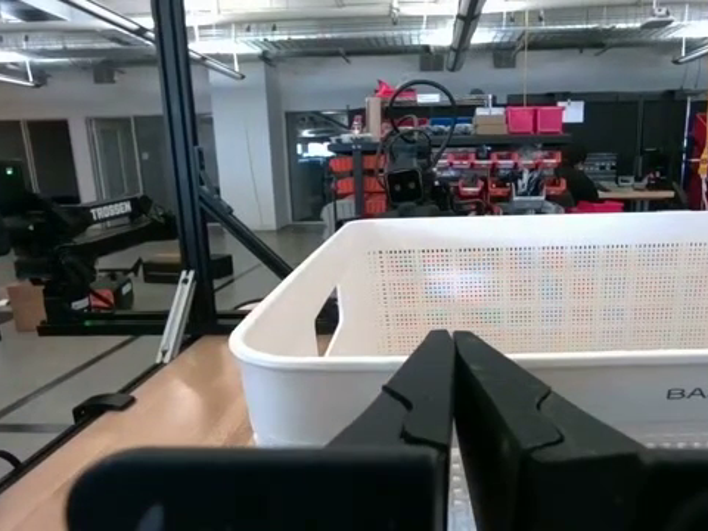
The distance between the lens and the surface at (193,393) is 0.60 m.
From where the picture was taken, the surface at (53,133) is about 5.25 m away.
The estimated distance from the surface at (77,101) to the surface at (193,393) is 5.64 m.
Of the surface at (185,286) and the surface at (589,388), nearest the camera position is the surface at (589,388).
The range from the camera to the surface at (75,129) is 5.25 m.
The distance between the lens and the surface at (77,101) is 5.22 m.
